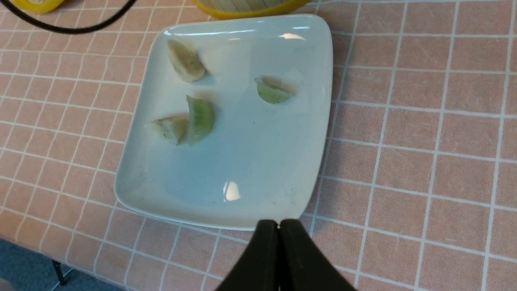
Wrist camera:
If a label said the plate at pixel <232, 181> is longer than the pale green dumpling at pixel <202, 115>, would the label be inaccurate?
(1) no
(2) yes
1
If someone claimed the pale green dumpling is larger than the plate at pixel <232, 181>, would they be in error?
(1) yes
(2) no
1
